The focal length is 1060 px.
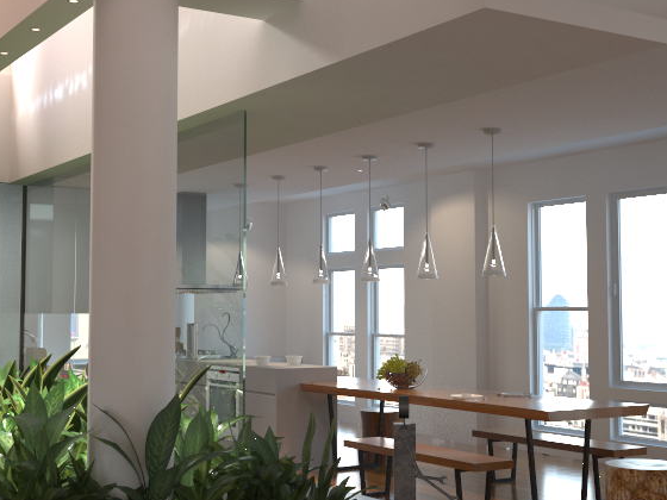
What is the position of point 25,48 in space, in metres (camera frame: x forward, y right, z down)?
(5.62, -1.65, -1.08)

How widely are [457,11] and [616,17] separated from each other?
0.62 metres

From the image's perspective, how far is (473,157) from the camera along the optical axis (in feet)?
27.7

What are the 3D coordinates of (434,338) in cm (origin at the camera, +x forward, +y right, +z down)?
(1096, 104, 92)

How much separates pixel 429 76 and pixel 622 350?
5.40 m

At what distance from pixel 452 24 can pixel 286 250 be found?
10.3 m

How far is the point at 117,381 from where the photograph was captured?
3.88 metres

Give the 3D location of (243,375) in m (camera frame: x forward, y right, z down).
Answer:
(5.00, -0.43, 0.59)

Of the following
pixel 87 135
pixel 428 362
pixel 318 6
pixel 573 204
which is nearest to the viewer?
pixel 318 6

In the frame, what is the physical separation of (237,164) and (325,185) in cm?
513

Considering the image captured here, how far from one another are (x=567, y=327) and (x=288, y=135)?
4720 millimetres

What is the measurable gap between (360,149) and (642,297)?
2.83 metres

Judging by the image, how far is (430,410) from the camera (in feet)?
36.7

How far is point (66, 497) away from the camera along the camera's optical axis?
3771 millimetres

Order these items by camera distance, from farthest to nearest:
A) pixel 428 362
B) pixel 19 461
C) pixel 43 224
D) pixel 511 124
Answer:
1. pixel 428 362
2. pixel 43 224
3. pixel 511 124
4. pixel 19 461

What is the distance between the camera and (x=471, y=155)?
831cm

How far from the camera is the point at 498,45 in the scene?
3.87m

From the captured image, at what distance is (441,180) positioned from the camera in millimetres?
10936

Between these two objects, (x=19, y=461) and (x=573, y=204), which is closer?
(x=19, y=461)

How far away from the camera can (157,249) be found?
3.95m

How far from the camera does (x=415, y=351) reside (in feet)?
37.5
